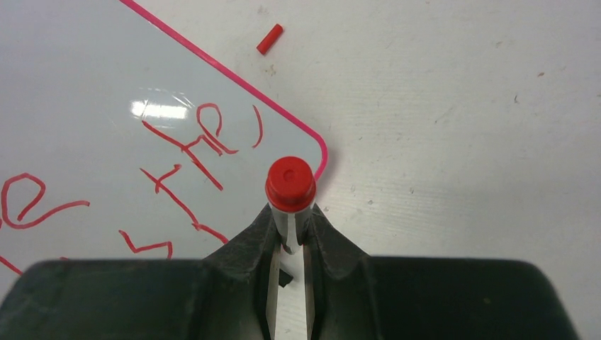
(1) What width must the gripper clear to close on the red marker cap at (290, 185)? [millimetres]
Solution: 14mm
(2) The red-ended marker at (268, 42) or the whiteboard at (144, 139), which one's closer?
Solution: The whiteboard
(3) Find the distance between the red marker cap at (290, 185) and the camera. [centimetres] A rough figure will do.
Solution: 8cm
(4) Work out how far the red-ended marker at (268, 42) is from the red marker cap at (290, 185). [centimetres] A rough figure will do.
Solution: 34cm
